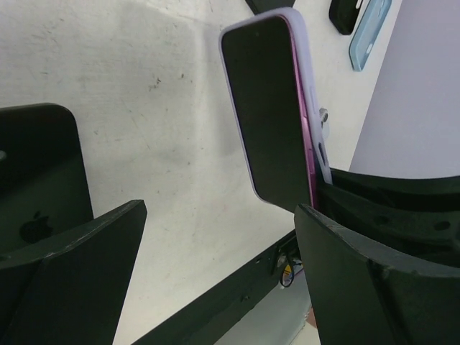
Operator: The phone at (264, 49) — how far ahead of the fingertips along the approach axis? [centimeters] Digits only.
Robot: 9.9
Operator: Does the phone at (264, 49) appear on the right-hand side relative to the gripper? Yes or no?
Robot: yes
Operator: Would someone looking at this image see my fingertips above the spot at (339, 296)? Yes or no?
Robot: yes
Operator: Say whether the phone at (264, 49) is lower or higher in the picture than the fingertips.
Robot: higher
